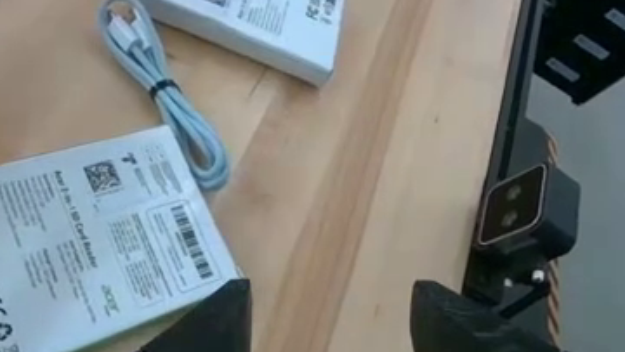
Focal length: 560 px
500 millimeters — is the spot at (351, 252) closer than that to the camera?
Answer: Yes.
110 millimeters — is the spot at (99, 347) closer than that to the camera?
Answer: No.
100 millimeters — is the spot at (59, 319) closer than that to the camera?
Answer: No.
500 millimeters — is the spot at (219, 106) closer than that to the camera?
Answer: Yes.
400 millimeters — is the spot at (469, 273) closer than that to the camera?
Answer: Yes.
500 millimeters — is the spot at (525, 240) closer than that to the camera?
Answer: Yes.
